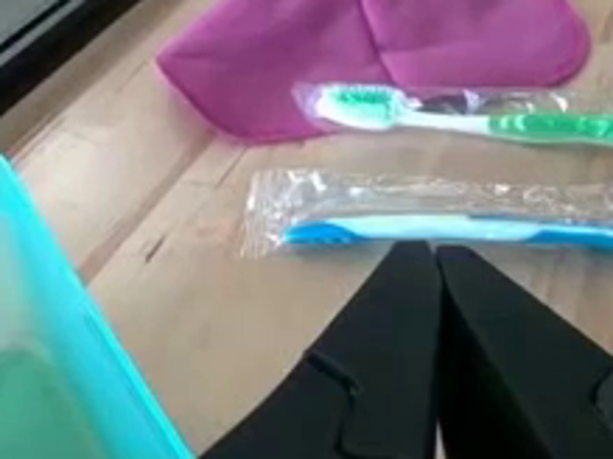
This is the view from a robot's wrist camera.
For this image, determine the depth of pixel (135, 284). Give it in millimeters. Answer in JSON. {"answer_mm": 300}
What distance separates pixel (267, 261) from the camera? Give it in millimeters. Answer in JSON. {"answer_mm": 302}
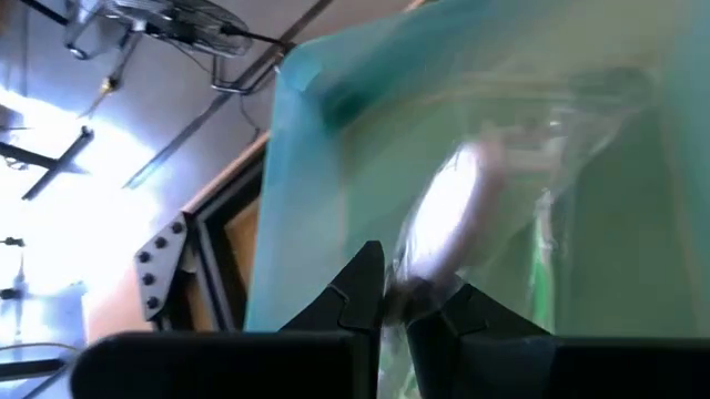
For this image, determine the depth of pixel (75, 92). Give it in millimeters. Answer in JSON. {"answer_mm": 2507}
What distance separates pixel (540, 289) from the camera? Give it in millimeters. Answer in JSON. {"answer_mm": 167}
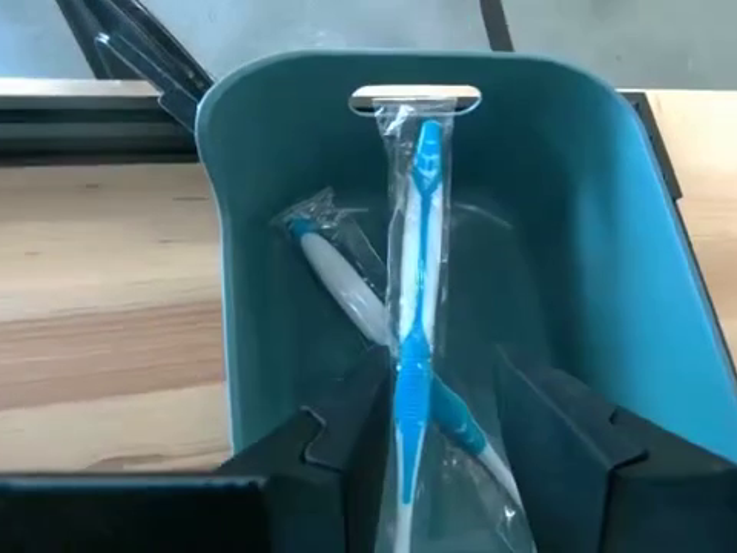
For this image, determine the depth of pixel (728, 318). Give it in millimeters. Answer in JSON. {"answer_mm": 240}
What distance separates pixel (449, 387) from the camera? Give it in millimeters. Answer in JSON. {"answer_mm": 204}
